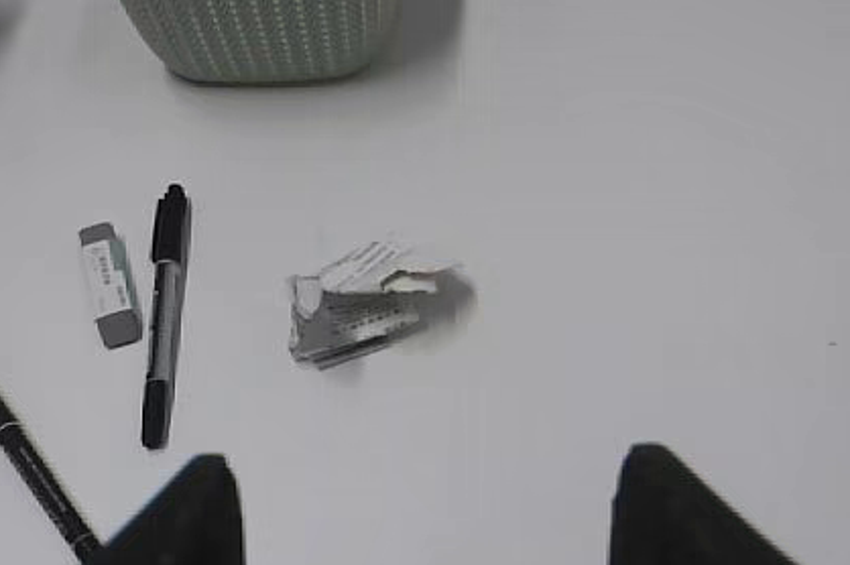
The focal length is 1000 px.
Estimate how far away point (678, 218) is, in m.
0.45
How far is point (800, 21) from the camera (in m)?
0.53
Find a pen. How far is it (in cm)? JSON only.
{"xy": [175, 212], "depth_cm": 45.6}
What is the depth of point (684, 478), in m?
0.11
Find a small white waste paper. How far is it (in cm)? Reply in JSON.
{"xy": [360, 303], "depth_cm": 41.2}
